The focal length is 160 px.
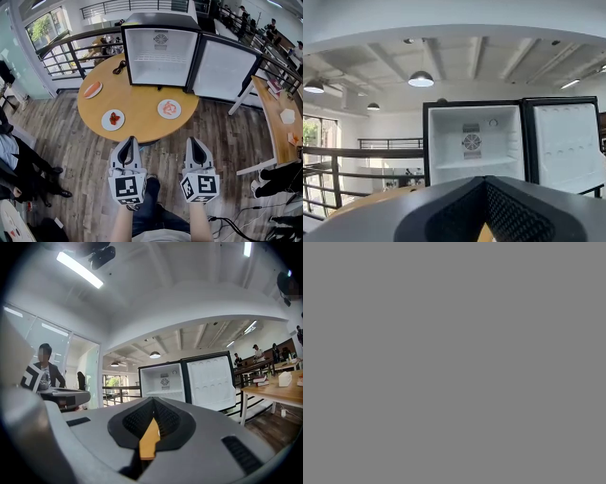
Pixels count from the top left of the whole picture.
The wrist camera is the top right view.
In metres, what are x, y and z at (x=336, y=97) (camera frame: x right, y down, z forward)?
(-3.521, -0.591, 4.213)

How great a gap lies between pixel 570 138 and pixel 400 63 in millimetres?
4922

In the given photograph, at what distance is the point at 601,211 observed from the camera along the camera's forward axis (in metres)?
0.05

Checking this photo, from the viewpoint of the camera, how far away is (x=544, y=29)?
1279 millimetres

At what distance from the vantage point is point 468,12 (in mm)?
1316

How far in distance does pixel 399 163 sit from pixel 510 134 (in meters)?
5.66

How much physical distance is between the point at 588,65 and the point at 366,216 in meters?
5.98

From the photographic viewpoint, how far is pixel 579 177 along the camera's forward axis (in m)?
0.52

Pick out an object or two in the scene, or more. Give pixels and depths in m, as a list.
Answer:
- open fridge [471,144]: 0.793 m

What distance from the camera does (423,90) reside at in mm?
5618

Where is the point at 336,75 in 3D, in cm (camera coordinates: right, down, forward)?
(-362.2, -124.4, 420.4)

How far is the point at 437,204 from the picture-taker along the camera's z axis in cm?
7.8

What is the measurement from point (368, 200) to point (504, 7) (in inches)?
75.54

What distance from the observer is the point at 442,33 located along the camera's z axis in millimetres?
1435

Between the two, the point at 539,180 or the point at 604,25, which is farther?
the point at 604,25

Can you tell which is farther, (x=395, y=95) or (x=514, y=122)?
(x=395, y=95)

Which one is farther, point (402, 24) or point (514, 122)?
point (402, 24)

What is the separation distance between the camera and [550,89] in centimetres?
507.3
